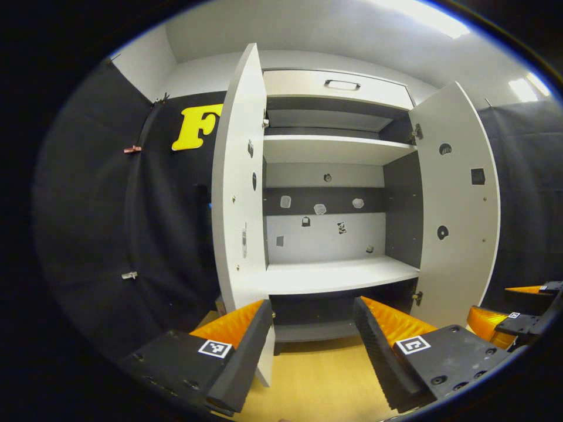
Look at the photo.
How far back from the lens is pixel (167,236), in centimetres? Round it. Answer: 70 centimetres
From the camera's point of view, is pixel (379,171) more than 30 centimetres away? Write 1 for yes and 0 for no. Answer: 1
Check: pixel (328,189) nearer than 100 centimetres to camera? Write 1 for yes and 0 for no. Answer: 1
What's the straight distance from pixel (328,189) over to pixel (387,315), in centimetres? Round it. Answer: 55 centimetres
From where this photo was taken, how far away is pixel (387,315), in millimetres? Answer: 80 millimetres
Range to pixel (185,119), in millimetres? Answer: 696 millimetres
